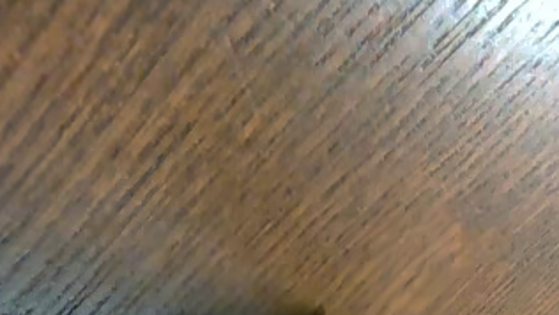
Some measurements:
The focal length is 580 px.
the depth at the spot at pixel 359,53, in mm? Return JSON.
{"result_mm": 71}
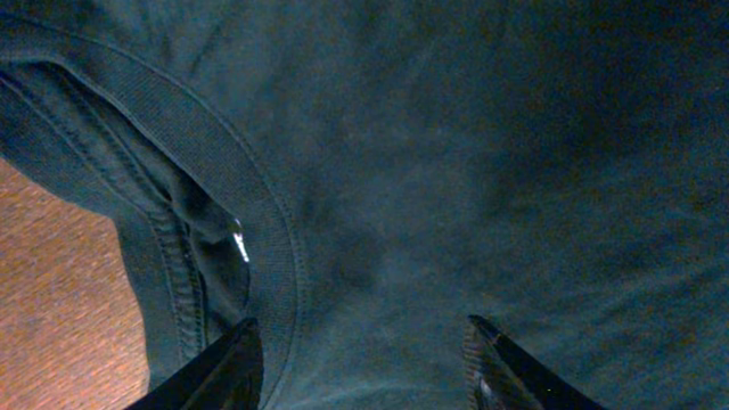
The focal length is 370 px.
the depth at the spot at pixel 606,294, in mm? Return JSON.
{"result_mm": 126}
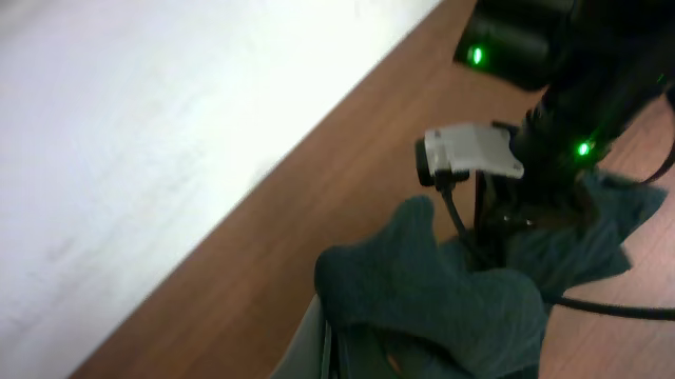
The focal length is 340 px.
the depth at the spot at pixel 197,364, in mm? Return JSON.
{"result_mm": 479}
